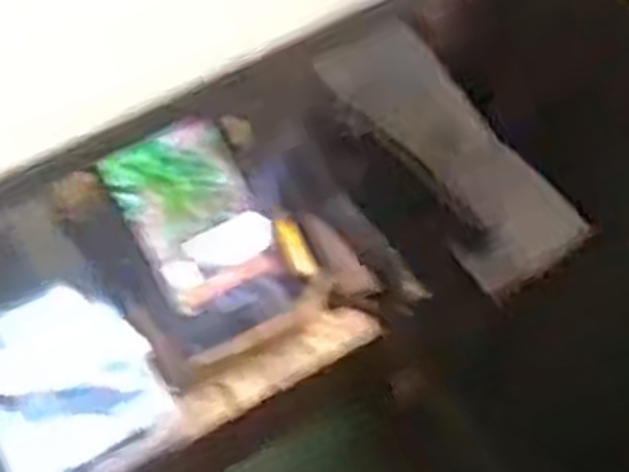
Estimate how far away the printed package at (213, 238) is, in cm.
66.3
